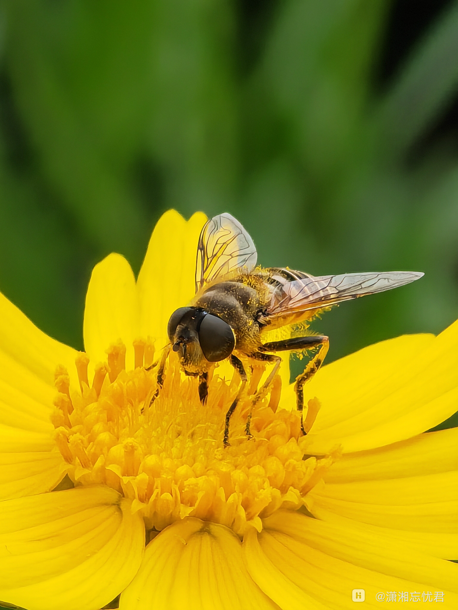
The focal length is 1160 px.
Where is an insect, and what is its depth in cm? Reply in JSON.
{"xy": [255, 308], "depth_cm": 6.5}
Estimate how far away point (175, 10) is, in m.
0.085
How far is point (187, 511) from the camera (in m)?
0.058
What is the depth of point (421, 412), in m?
0.066
